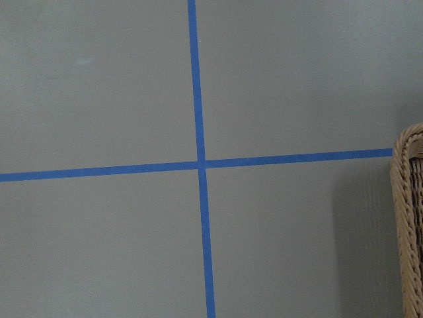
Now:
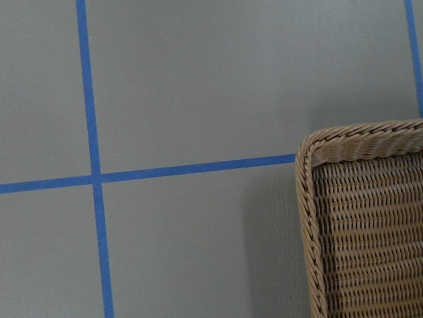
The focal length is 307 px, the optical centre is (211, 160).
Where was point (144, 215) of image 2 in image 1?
[242, 199]
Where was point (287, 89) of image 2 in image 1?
[376, 89]
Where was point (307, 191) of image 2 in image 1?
[404, 180]
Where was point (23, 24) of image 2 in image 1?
[144, 29]
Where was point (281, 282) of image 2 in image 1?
[368, 269]
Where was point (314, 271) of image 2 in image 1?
[411, 255]
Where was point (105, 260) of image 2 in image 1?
[207, 236]
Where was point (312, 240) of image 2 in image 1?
[409, 225]
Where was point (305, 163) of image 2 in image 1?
[404, 154]
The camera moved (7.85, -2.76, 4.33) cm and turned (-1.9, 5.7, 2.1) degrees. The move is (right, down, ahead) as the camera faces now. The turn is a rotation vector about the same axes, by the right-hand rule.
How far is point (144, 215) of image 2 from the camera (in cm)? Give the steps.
In image 1: (242, 199)
Lens distortion: small
Without the rotation = (242, 199) rotated by (1.9, -5.7, -2.1) degrees = (213, 188)
Parallax in x = 213 - 144 = 69 px
Pixels from centre = 213 - 211 = 2 px
Depth = (focal length * move right - pixels from centre * move ahead) / parallax = (307 * 7.85 - 2 * 4.33) / 69 = (2409.95 - 8.66) / 69 = 2401.29 / 69 = 34.8 cm
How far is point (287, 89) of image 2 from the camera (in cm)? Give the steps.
In image 1: (376, 89)
Lens distortion: small
Without the rotation = (376, 89) rotated by (1.9, -5.7, -2.1) degrees = (337, 76)
Parallax in x = 337 - 287 = 50 px
Pixels from centre = 337 - 211 = 126 px
Depth = (focal length * move right - pixels from centre * move ahead) / parallax = (307 * 7.85 - 126 * 4.33) / 50 = (2409.95 - 545.58) / 50 = 1864.37 / 50 = 37.3 cm
